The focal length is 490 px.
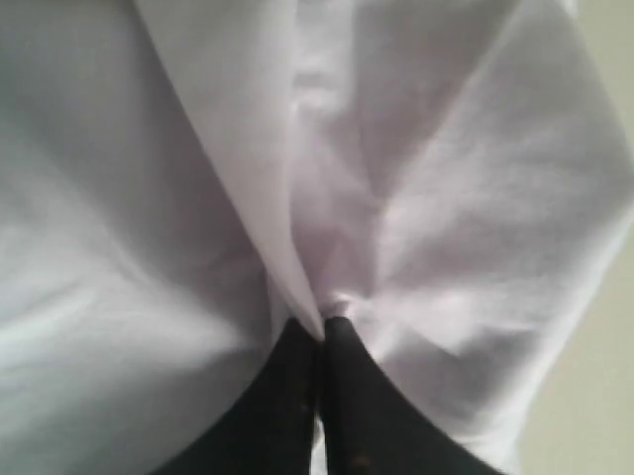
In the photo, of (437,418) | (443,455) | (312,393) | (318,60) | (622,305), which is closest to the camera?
(443,455)

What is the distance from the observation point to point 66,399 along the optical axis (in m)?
0.119

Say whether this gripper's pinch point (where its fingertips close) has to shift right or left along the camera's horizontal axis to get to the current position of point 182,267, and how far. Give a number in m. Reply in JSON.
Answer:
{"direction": "left", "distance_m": 0.036}

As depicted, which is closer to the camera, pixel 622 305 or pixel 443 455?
pixel 443 455

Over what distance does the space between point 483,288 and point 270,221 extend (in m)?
0.088

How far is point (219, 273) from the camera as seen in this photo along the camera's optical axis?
0.134 meters

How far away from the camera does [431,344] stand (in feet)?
0.596

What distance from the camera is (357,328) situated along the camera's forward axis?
0.160m

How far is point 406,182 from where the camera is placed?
0.525 ft

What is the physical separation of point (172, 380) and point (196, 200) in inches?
1.92

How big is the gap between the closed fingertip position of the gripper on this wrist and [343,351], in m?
0.025

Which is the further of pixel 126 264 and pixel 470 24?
pixel 470 24

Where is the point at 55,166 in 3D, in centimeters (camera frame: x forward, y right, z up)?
(10.8, -5.7, 1.1)

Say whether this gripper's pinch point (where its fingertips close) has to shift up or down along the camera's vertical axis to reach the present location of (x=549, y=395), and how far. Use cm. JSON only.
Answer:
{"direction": "down", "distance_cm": 5.5}

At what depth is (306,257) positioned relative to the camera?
14.7cm

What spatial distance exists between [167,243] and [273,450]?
0.072m

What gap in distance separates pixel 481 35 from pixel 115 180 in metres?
0.126

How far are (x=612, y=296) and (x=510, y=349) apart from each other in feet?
0.349

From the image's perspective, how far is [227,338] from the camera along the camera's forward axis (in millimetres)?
136

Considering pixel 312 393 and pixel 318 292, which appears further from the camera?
pixel 318 292

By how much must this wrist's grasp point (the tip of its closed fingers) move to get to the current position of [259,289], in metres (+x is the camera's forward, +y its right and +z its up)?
(0.019, -0.018, 0.013)

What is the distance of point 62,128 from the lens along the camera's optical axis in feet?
0.351

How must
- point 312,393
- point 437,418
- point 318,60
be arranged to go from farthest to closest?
point 437,418, point 318,60, point 312,393

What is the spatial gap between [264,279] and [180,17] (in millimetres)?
72

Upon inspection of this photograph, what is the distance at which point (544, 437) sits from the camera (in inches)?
9.96

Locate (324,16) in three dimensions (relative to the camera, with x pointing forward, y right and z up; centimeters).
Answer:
(13.7, 0.2, 5.6)

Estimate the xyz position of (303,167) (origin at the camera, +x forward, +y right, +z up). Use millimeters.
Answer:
(144, -4, 15)
